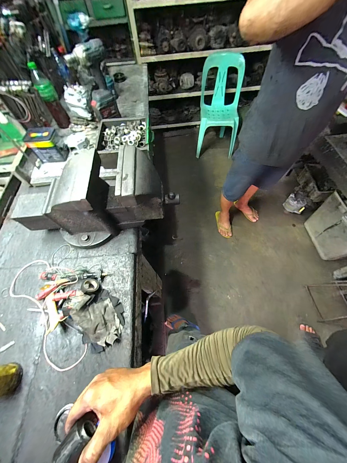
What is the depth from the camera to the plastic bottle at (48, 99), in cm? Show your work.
Edge pixels: (29, 61), (67, 128)
Physical span parallel to the image plane ≈ 38.7 cm
Span in pixels = √((67 - 29)² + (128 - 61)²) = 77 px
Focal length ≈ 170 px
Distance from the camera = focal length · physical span / span in pixels = 170 · 38.7 / 77 = 85.4 cm
